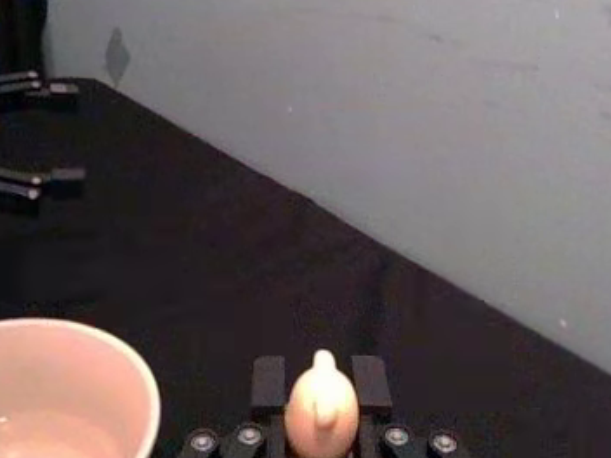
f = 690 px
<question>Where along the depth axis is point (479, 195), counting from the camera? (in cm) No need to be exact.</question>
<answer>About 49 cm.</answer>
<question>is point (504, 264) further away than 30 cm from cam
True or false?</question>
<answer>True.</answer>
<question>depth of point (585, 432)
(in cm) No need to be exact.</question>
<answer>About 40 cm.</answer>
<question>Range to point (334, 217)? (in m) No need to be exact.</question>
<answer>About 0.60 m.</answer>
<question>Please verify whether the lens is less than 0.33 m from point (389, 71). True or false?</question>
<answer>False.</answer>
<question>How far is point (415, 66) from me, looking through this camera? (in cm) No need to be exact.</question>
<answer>About 50 cm.</answer>
